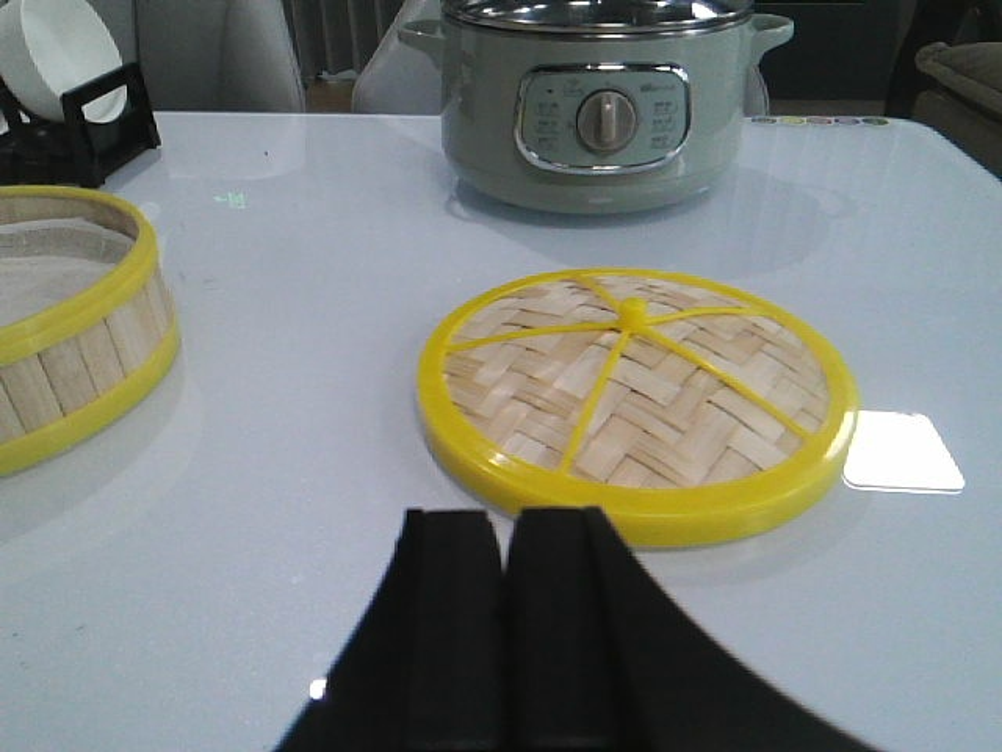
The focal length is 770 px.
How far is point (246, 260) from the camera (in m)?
0.550
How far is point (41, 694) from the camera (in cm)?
26.6
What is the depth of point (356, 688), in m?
0.076
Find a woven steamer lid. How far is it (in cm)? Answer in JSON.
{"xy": [666, 400], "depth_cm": 35.3}
